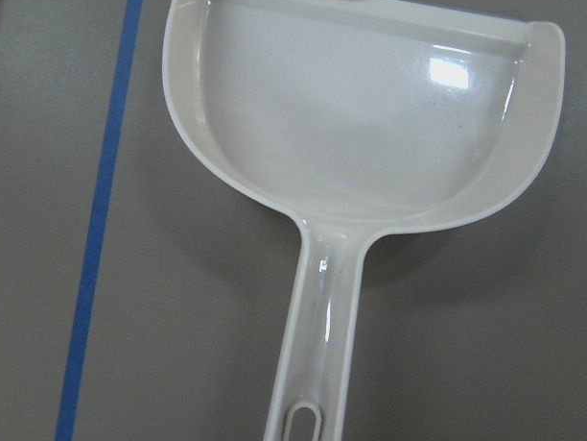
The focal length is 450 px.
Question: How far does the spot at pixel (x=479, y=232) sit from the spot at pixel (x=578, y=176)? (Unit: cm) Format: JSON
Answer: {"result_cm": 7.4}

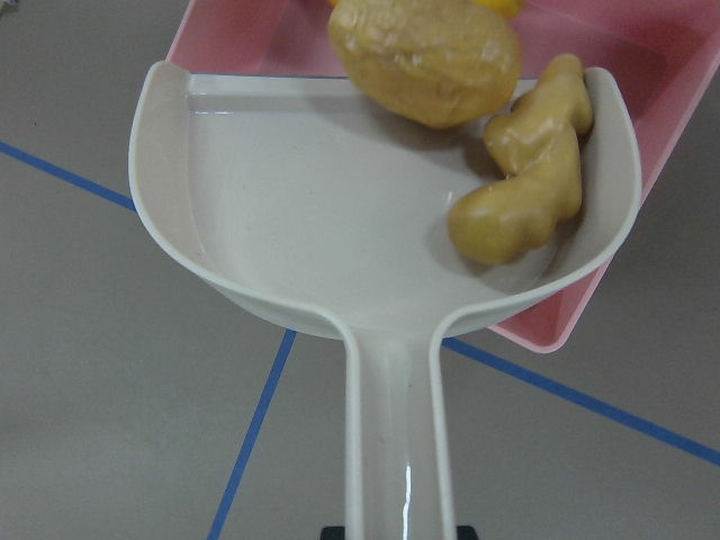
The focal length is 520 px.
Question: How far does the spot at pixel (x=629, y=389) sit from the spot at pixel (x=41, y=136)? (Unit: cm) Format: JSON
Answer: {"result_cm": 56.3}

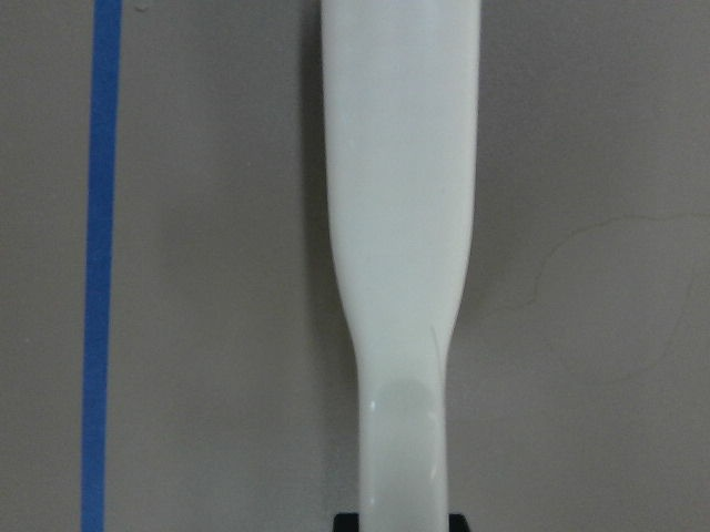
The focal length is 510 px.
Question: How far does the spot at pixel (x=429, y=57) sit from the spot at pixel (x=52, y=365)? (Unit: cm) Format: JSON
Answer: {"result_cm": 18.8}

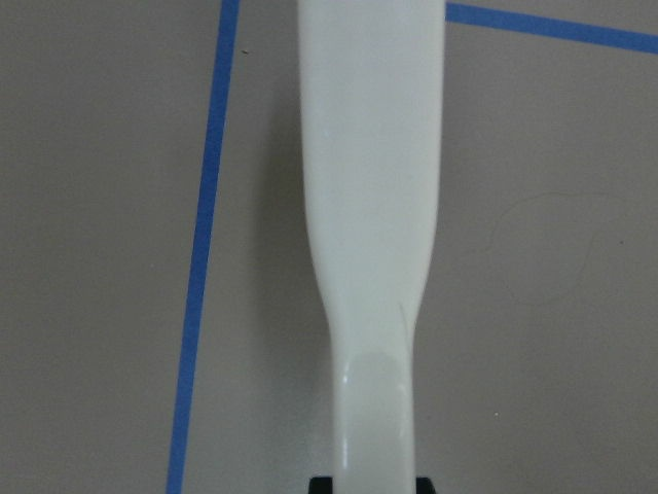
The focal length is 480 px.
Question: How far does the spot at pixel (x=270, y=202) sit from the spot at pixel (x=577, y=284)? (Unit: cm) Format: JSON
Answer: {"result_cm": 19.7}

